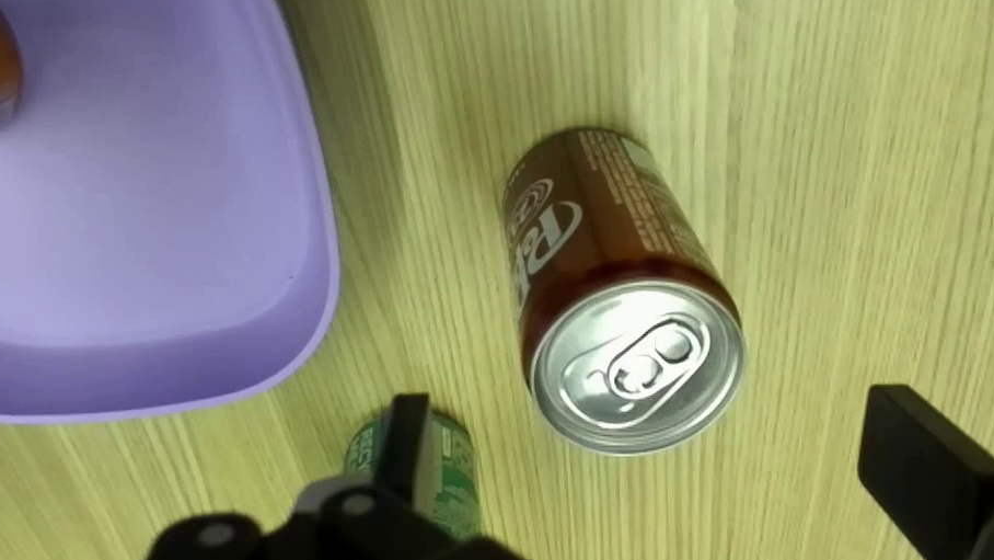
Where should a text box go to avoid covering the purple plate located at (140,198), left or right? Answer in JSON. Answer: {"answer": "right"}
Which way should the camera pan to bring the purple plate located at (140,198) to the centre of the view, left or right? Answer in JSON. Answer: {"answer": "left"}
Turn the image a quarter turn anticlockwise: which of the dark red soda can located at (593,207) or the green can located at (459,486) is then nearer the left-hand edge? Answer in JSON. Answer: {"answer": "the dark red soda can"}
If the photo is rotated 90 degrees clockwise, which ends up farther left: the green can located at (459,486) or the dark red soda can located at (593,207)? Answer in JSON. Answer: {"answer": "the green can"}
